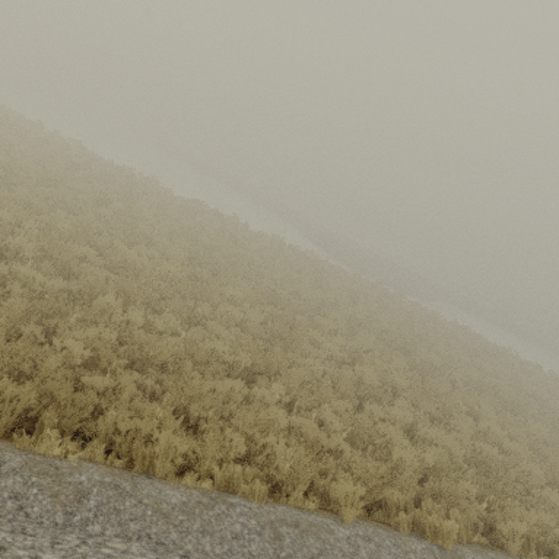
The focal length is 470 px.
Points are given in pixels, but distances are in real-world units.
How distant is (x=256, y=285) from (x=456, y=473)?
29.8ft

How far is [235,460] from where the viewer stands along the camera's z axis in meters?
6.70

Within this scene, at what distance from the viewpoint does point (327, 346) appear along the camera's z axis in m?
12.6

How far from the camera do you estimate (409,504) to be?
6.76 meters

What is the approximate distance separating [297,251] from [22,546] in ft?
80.0

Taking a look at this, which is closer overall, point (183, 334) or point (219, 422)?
point (219, 422)

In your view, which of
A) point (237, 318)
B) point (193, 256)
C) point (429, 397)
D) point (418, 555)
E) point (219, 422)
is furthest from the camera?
point (193, 256)

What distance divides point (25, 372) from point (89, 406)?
1033 mm

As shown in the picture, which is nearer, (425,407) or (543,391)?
(425,407)

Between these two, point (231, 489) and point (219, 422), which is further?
point (219, 422)

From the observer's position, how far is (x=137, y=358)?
25.2ft

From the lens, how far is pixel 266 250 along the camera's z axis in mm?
22103

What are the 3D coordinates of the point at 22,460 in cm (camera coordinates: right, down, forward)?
(-234, 168, 438)

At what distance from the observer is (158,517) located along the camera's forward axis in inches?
173

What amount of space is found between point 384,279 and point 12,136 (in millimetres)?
28894

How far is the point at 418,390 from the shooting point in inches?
487

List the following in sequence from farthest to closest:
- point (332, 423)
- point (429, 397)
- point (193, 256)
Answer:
1. point (193, 256)
2. point (429, 397)
3. point (332, 423)

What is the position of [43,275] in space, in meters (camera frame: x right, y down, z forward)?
(-4.05, -0.04, 8.40)

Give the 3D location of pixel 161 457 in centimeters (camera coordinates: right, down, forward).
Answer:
(-132, 203, 529)

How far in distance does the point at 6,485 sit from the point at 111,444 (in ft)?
6.31
